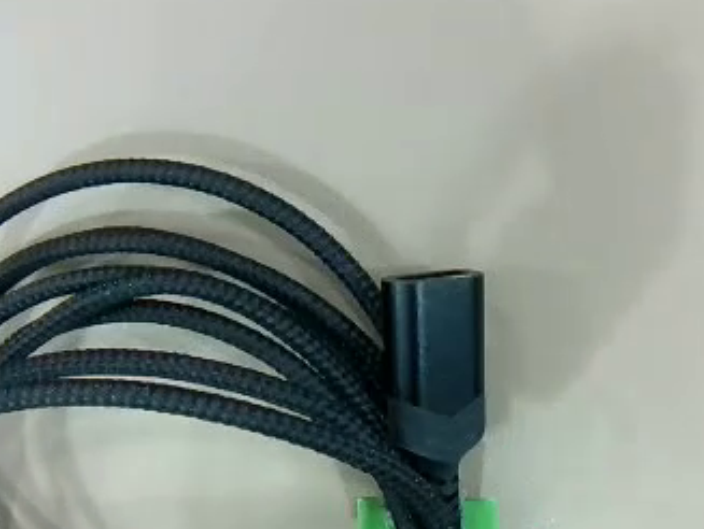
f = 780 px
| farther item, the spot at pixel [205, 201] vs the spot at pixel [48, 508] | spot at pixel [48, 508] |
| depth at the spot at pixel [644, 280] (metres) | 0.140 |
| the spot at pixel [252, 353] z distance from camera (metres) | 0.145 |
